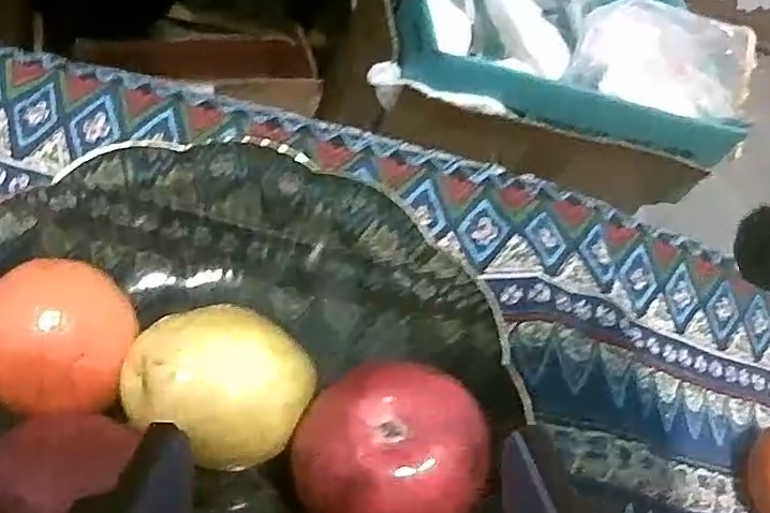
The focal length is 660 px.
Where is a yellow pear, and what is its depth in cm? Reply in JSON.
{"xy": [219, 384], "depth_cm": 21.6}
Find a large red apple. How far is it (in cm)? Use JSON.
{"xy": [390, 454], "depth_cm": 21.0}
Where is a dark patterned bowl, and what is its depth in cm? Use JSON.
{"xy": [239, 175], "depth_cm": 30.7}
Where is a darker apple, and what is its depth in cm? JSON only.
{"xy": [48, 481], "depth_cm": 18.2}
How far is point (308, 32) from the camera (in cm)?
77.0
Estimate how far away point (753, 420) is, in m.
0.341
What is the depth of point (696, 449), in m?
0.316
